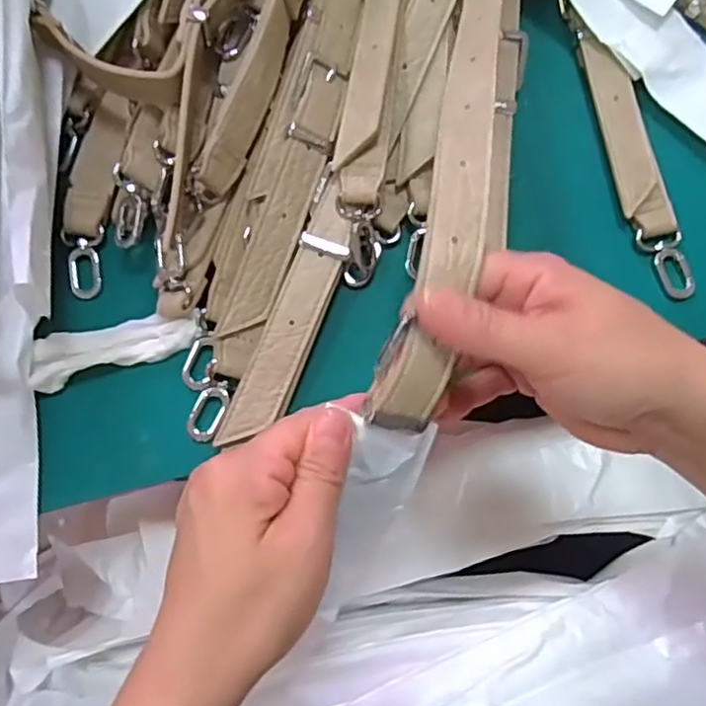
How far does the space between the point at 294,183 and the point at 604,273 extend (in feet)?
0.594

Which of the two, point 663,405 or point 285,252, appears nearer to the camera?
point 663,405

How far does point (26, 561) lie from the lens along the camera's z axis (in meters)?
0.329

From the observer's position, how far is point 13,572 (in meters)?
0.327

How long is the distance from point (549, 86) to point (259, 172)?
18.7cm

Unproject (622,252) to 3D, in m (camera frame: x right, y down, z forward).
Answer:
(0.152, -0.057, 0.374)

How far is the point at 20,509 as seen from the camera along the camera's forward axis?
329 millimetres

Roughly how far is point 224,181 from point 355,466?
0.578ft

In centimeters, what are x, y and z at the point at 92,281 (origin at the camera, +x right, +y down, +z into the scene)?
(-14.5, -4.0, 36.4)

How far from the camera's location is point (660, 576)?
0.406m

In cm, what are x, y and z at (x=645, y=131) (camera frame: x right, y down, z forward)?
(17.0, -12.9, 38.5)

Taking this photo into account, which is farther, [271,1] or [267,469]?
[271,1]

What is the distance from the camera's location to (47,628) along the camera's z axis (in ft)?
1.964

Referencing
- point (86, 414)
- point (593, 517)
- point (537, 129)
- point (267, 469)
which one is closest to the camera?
point (267, 469)

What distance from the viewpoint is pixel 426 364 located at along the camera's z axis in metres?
0.254

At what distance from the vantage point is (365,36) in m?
0.364

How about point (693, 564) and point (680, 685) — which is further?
point (693, 564)

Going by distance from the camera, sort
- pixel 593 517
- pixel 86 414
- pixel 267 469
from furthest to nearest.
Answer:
pixel 593 517 → pixel 86 414 → pixel 267 469

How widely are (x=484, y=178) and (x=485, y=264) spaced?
3.9 cm

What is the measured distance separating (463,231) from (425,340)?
0.153 ft

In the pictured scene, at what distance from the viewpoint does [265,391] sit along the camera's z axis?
33.6 centimetres

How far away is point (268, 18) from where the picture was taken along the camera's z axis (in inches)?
13.88

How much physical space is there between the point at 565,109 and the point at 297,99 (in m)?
0.163
